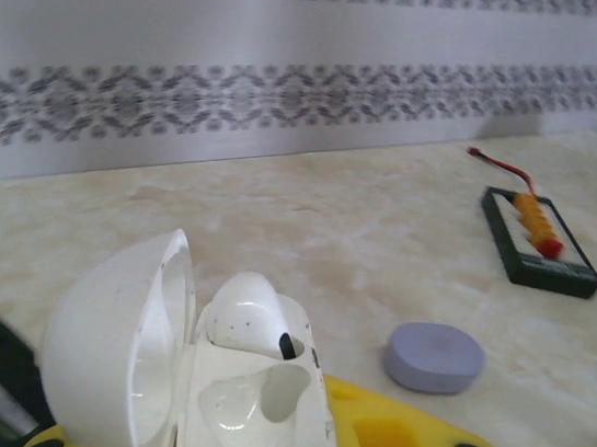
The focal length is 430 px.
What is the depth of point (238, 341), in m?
0.07
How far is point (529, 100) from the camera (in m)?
0.62
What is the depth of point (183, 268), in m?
0.08
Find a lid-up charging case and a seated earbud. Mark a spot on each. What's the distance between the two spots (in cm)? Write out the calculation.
Lid-up charging case: pixel (136, 377), depth ~ 5.3 cm
Seated earbud: pixel (245, 314), depth ~ 7.2 cm
Difference in the image plane ~ 1.4 cm
Depth difference = 7.2 - 5.3 = 1.9 cm
Total distance = sqrt(difference in the image plane**2 + depth difference**2) = sqrt(1.4**2 + 1.9**2) = 2.4 cm
